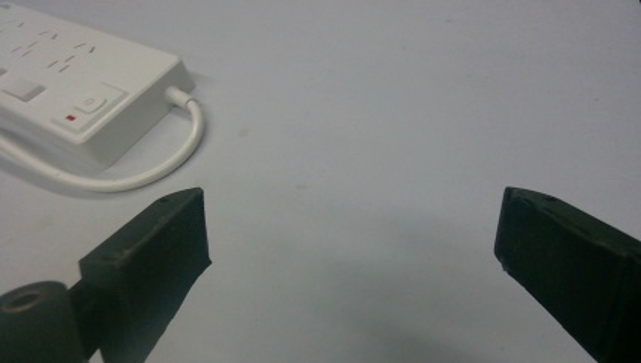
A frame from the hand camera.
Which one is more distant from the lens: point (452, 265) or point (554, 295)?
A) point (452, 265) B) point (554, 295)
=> A
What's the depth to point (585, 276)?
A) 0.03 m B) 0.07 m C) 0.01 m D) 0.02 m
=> B
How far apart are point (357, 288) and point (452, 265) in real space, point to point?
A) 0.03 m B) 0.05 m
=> B
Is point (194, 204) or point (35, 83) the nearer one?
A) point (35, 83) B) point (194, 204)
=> B
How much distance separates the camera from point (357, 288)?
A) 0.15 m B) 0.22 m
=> A
